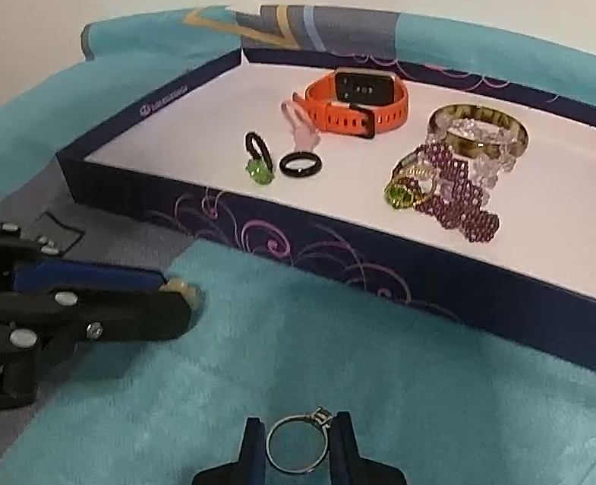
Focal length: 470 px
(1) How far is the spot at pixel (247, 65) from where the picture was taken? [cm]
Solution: 35.6
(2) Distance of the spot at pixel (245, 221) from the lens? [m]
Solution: 0.186
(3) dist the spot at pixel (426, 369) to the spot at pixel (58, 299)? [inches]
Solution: 4.7
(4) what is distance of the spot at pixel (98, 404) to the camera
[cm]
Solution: 14.6
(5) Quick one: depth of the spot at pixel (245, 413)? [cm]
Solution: 14.0
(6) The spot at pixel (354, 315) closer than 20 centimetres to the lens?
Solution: Yes
